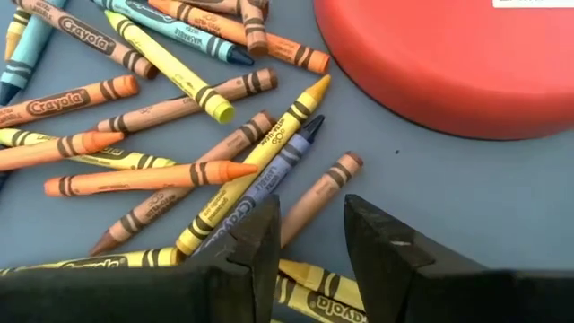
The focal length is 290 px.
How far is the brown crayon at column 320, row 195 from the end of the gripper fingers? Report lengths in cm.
~0.6cm
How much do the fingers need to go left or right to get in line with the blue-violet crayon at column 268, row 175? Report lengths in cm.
left by 1.8cm
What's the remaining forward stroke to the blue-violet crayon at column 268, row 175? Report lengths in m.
~0.010m
